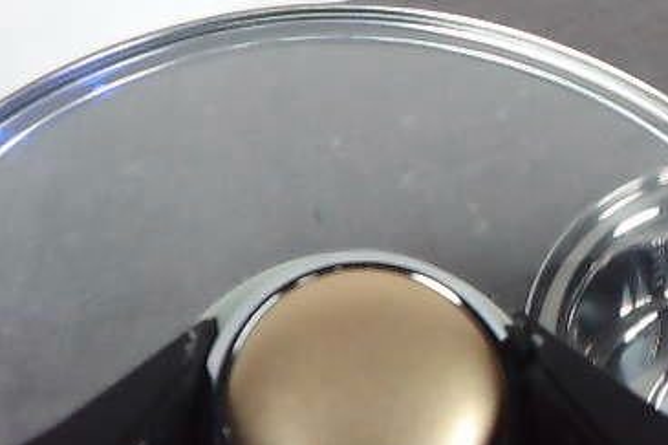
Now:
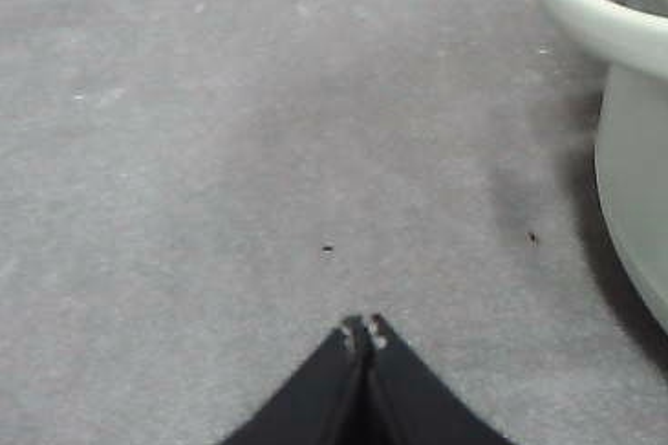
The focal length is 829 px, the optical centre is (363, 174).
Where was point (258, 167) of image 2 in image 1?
out of view
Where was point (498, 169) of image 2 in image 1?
hidden
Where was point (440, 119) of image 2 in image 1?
hidden
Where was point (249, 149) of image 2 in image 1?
hidden
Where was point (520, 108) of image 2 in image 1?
hidden
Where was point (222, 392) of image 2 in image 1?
out of view
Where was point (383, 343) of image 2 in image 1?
on the gripper
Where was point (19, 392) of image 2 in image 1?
out of view
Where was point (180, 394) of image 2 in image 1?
out of view
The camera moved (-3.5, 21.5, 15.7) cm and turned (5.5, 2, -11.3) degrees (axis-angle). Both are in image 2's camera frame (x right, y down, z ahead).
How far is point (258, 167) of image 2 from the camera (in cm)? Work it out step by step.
Same point in image 1: out of view, so can't triangulate
Estimated depth: about 33.9 cm
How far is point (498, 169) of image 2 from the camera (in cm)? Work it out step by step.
Same point in image 1: hidden, so can't triangulate
Estimated depth: about 32.7 cm
